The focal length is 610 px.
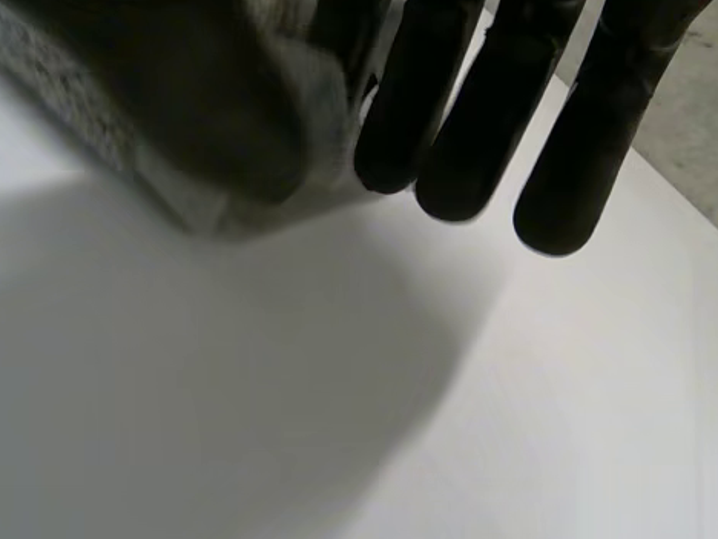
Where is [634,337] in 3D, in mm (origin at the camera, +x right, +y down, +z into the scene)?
(118, 29, 257)

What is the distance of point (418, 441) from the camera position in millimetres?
143

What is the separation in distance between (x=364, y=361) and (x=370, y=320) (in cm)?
1.4

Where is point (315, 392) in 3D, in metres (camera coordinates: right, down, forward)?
(-0.009, 0.027, 0.134)

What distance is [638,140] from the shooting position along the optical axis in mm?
586

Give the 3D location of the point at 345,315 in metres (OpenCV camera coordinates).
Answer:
(-0.003, 0.012, 0.155)

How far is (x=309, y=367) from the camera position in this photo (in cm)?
13.7

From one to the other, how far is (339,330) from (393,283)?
31 mm

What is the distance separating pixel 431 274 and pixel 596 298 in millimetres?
103

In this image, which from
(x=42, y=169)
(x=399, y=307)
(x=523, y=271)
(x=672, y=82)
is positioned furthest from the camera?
(x=672, y=82)

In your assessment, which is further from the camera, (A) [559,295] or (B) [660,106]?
(B) [660,106]

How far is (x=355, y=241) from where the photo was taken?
0.576 ft

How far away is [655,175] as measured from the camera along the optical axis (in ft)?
1.839

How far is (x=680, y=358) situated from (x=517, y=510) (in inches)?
6.55

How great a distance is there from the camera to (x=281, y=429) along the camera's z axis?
0.123m

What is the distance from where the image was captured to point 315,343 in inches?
5.62

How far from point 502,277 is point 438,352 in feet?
0.196

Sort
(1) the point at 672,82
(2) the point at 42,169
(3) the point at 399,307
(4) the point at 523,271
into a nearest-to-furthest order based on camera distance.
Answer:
(2) the point at 42,169 < (3) the point at 399,307 < (4) the point at 523,271 < (1) the point at 672,82

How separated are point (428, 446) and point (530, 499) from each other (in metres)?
0.033

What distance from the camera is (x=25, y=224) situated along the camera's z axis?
115mm

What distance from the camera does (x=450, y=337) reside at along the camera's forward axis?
176 millimetres

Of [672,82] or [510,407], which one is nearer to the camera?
[510,407]
